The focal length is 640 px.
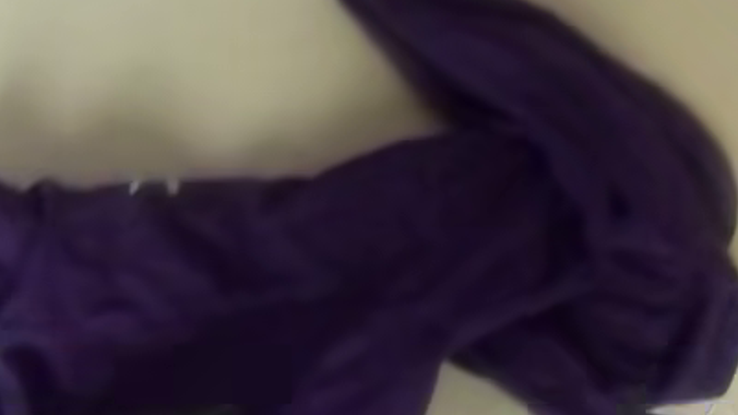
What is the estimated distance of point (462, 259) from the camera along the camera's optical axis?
0.33m

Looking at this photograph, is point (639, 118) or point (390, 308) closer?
point (390, 308)

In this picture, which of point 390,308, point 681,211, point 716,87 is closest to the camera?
point 390,308

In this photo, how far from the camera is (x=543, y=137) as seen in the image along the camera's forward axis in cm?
36.8

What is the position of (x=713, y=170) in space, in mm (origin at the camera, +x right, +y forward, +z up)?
(237, 396, 30)

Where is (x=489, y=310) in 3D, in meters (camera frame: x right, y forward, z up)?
(0.063, 0.324, -0.054)

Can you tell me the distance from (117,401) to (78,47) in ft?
0.76

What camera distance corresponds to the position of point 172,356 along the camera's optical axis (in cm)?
29.9

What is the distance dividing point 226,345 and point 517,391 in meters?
0.16

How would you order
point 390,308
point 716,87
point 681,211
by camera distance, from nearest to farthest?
point 390,308, point 681,211, point 716,87

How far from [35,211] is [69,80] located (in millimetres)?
95

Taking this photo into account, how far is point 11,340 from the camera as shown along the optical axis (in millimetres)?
291

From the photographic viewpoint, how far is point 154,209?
0.33 metres

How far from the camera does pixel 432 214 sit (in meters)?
0.34

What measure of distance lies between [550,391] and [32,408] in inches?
10.73

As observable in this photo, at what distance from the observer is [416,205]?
1.122 ft

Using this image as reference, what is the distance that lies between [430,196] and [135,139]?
0.18 m

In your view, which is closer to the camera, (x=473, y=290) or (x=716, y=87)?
(x=473, y=290)

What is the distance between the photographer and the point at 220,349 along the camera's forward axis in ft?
0.99

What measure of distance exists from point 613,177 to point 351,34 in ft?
0.62

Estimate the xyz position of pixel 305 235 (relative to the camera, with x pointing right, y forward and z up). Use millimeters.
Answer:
(-33, 327, -14)

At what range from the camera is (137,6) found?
393 millimetres
